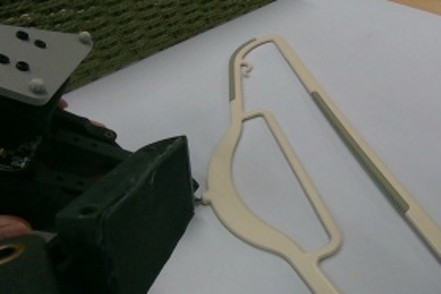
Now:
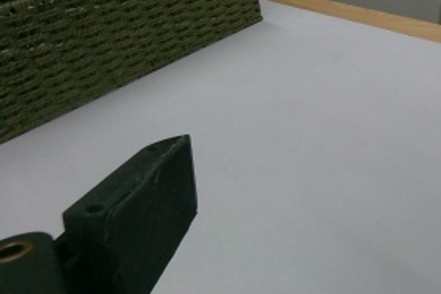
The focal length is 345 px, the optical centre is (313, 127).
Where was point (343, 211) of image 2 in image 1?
[384, 204]
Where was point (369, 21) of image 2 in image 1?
[401, 0]
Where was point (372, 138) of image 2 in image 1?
[412, 126]
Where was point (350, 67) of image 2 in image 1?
[384, 48]
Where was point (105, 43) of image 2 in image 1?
[127, 11]
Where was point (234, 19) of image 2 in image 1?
out of view
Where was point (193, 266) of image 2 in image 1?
[224, 255]
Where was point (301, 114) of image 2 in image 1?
[334, 97]
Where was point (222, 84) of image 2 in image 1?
[248, 61]
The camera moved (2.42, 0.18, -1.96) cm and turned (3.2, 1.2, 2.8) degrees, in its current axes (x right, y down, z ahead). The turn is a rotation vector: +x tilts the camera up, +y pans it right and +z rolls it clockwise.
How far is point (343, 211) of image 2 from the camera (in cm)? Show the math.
Match in image 1: (384, 204)
Lens distortion: small
Corrected for the turn = (384, 204) rotated by (-3.2, -1.2, -2.8) degrees = (382, 221)
Parallax in x = 382 − 343 = 39 px
Pixels from centre = 382 − 313 = 69 px
Depth = (focal length × move right − pixels from centre × move ahead) / parallax = (345 × 2.42 − 69 × (-1.96)) / 39 = (834.9 − (-135.24)) / 39 = 970.14 / 39 = 24.9 cm
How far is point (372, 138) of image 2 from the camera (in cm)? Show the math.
Match in image 1: (412, 126)
Lens distortion: small
Corrected for the turn = (412, 126) rotated by (-3.2, -1.2, -2.8) degrees = (405, 141)
Parallax in x = 405 − 372 = 33 px
Pixels from centre = 405 − 313 = 92 px
Depth = (focal length × move right − pixels from centre × move ahead) / parallax = (345 × 2.42 − 92 × (-1.96)) / 33 = (834.9 − (-180.32)) / 33 = 1015.22 / 33 = 30.8 cm
